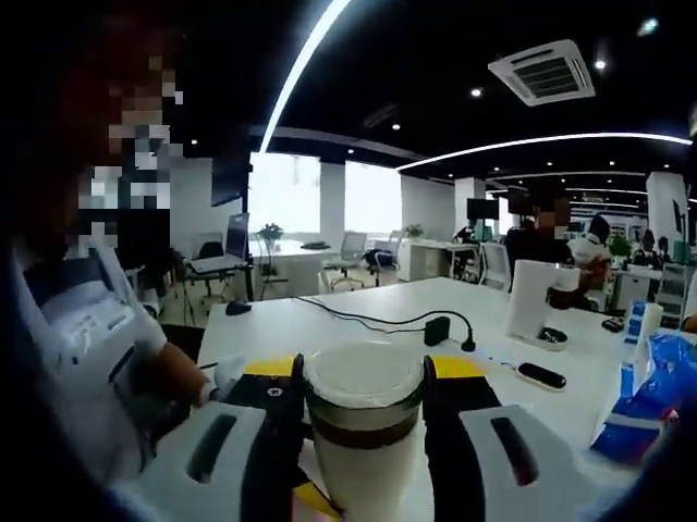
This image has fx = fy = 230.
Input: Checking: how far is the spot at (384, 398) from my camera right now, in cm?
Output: 7.8 cm.
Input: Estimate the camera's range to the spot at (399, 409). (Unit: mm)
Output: About 78 mm.
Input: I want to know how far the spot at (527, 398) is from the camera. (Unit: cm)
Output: 27.1 cm or so.
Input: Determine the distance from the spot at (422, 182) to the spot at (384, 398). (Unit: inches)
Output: 261.5 in or so.
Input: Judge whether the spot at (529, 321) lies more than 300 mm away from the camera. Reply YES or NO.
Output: YES
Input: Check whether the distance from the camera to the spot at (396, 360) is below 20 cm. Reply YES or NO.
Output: YES
